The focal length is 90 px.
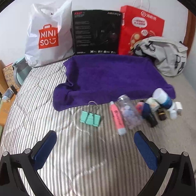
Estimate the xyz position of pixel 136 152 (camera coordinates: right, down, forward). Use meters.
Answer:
(0.083, 0.113, 0.158)

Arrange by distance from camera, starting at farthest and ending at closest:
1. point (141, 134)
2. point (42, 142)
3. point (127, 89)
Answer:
point (127, 89) → point (141, 134) → point (42, 142)

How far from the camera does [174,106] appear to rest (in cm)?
20.6

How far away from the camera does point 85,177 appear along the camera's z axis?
0.410 feet

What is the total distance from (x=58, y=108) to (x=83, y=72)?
0.538 feet

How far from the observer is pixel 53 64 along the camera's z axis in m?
0.377

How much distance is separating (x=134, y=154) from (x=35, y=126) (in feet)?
0.804

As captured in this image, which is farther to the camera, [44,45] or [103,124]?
[44,45]

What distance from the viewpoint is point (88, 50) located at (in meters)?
0.405

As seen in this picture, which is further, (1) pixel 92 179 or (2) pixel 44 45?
(2) pixel 44 45

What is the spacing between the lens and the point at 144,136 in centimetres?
8.7

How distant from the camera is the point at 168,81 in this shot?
33.1 cm

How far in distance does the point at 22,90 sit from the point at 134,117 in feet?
1.276

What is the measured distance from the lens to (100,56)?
34.8 cm

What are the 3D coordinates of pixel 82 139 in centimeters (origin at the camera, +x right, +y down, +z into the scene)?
(-3.2, 8.6, 17.8)

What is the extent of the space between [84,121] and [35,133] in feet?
0.421

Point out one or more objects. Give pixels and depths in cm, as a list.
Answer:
- purple terry towel (109, 78): 29.9 cm
- mint-green metal binder clip (90, 118): 19.7 cm

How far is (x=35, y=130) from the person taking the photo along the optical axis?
18.2 centimetres
